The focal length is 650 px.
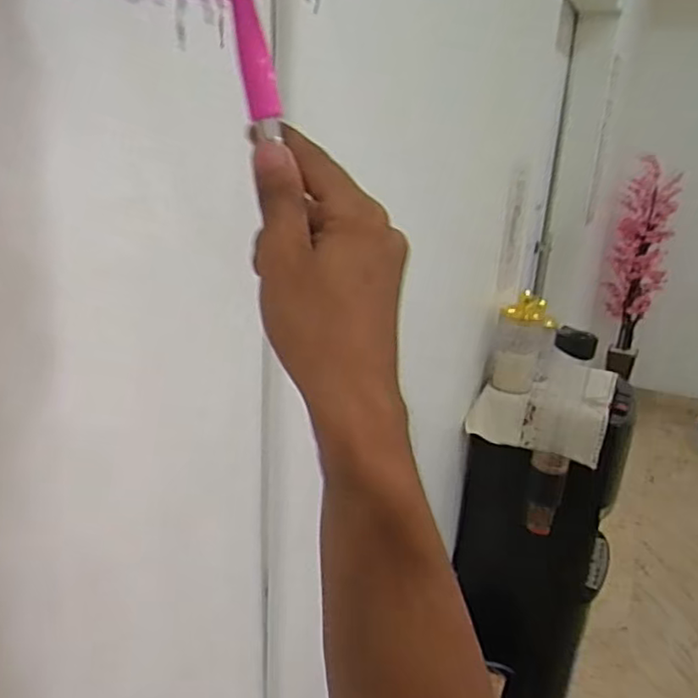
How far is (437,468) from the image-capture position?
1.533 m

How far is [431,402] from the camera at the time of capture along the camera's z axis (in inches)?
59.47

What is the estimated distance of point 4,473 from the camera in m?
0.402

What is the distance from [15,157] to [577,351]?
1.160m

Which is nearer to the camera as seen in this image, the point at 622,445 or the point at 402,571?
the point at 402,571

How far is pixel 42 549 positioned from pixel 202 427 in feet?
0.498

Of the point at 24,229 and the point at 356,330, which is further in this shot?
the point at 24,229

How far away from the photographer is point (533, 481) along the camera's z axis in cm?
144.8

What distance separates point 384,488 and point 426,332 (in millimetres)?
1240

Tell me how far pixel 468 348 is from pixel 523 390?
0.159 m

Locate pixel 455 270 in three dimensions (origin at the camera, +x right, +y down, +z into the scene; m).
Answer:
(0.235, -0.171, 1.439)

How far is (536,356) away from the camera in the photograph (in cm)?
150.4

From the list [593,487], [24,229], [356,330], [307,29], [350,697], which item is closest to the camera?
[356,330]

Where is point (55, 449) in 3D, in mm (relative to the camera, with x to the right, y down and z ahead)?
(-200, 69, 440)

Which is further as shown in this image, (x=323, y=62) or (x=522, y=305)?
(x=522, y=305)

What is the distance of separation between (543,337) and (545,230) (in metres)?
1.424

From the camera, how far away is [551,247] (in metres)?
2.794

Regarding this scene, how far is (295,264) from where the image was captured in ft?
0.865

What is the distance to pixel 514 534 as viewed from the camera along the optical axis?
151.2cm

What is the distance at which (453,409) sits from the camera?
1502mm

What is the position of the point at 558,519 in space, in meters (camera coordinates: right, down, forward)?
(0.470, 0.383, 1.446)

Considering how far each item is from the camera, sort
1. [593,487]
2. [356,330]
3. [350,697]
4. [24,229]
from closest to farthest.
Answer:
1. [356,330]
2. [350,697]
3. [24,229]
4. [593,487]
